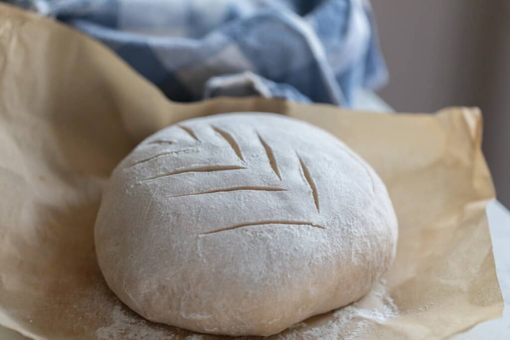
Question: width of the bread dough loaf near (243, 225)? Tell me briefly.
Answer: Somewhere near 210 millimeters.

